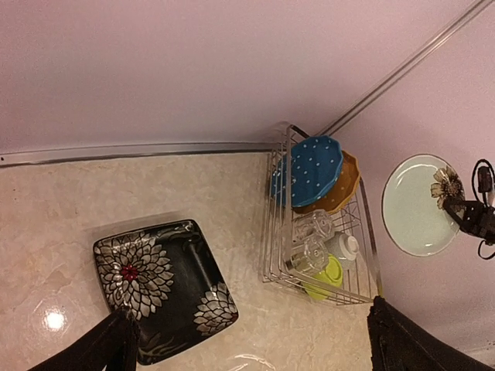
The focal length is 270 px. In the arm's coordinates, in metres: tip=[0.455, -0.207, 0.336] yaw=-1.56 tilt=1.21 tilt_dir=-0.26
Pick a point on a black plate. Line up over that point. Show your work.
Black plate: at (158, 270)
Going straight down, the gripper lands at: (114, 345)
Gap right in the image ≈ 0.049 m
Gap up in the image ≈ 0.127 m
Image right, in the arm's axes = (cos(yaw), sin(yaw)) = (cos(-1.56), sin(-1.56)) = (0.011, -1.000)
Image up, in the arm's axes = (-sin(yaw), cos(yaw)) = (1.000, 0.011)
Move = gap right × image right + gap up × image up = 0.049 × (0.011, -1.000) + 0.127 × (1.000, 0.011) = (0.128, -0.048) m
New position = tip + move = (0.455, -0.207) + (0.128, -0.048) = (0.583, -0.255) m
Length of the move = √(0.128² + (-0.048)²) = 0.137 m
Already lined up (within 0.02 m)? 0.137 ≥ 0.02, so no
